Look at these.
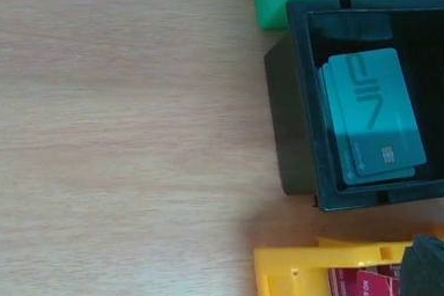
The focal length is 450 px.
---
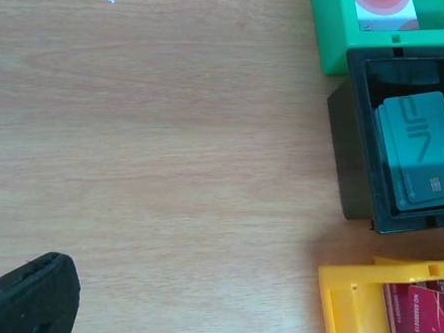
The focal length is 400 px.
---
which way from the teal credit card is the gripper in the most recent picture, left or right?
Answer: left
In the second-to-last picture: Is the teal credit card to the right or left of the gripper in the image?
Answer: right
